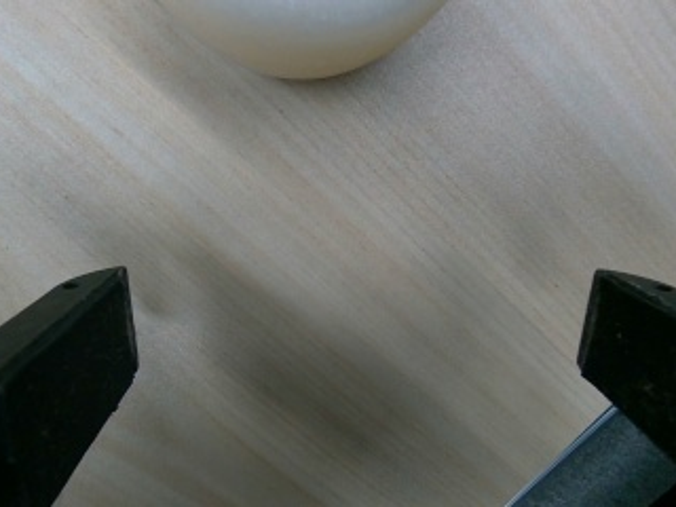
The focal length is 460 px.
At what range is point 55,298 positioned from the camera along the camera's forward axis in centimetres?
7.2

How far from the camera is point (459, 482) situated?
5.36 inches

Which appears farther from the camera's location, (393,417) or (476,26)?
(393,417)

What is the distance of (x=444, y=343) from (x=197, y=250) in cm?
6.9

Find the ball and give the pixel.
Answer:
(307, 32)

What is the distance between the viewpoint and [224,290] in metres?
0.112

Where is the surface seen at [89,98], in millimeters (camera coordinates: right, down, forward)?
(-54, -34, 97)

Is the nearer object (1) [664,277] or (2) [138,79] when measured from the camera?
(2) [138,79]

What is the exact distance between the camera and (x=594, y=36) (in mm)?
111

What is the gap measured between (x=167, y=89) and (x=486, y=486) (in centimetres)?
13.9

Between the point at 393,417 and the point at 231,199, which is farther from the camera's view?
the point at 393,417

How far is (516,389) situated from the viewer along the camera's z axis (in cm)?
13.1

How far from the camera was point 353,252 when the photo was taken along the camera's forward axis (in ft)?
0.376

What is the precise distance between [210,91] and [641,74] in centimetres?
10.3

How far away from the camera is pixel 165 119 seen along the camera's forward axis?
10.1cm

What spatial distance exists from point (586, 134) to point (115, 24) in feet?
0.369

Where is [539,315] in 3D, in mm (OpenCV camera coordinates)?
(54, 17, 126)

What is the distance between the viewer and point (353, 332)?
0.393ft
